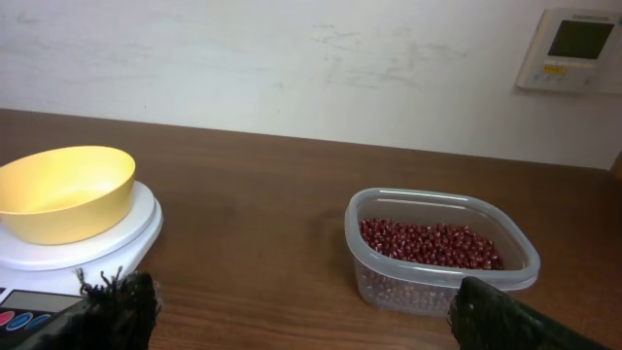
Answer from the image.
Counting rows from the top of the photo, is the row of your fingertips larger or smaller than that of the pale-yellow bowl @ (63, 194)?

larger

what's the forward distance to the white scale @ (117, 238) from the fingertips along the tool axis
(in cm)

16.9

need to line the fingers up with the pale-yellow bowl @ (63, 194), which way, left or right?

left

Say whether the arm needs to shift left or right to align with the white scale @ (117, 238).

left

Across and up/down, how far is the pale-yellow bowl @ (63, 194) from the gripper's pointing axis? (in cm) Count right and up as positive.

(-26.2, -8.7)

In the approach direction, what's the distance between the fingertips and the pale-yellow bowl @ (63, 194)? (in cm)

21.9

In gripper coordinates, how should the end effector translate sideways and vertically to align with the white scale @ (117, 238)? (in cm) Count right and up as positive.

(-18.0, -10.5)

